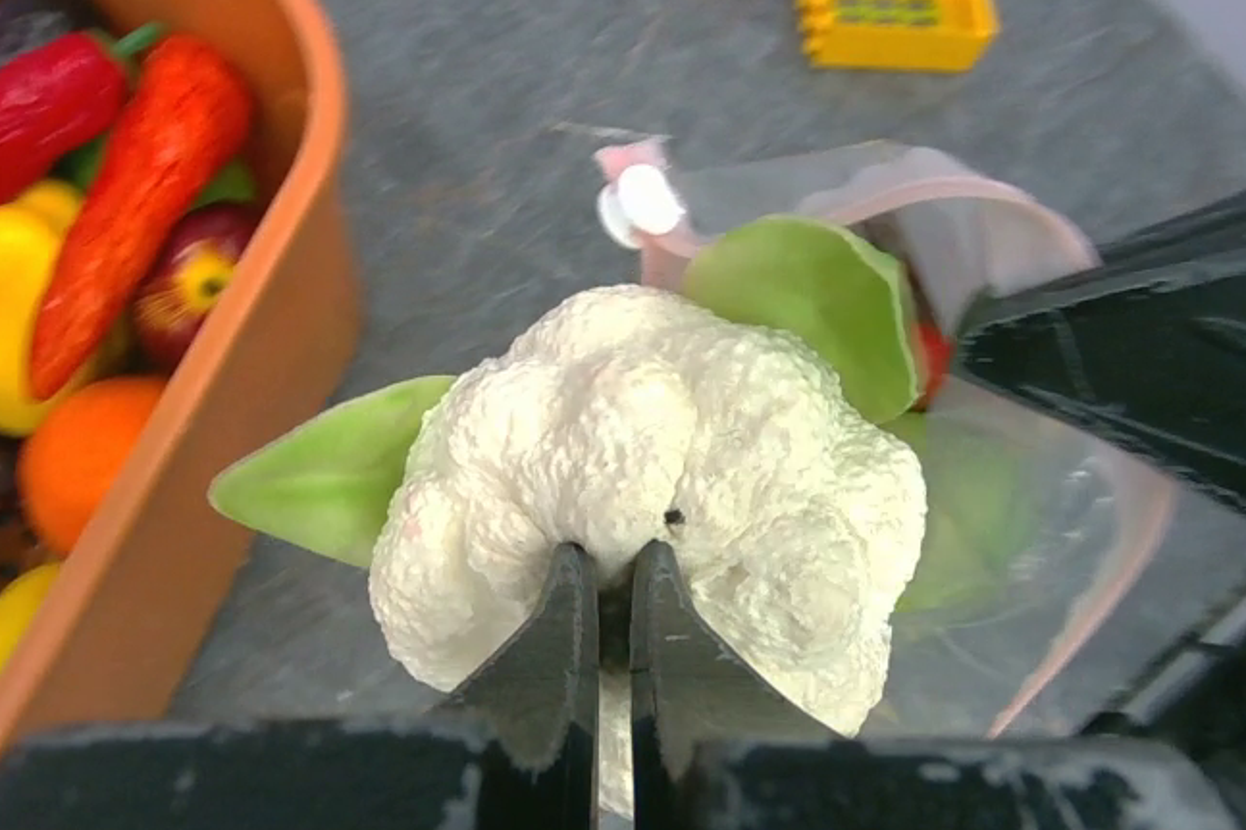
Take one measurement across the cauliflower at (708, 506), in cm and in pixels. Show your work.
Physical span ≈ 10.0 cm
Edge pixels: (405, 473), (922, 530)
Span in the image = √((922 − 405)² + (530 − 473)²) = 520 px
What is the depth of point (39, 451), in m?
0.290
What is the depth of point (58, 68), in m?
0.271
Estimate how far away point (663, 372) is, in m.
0.148
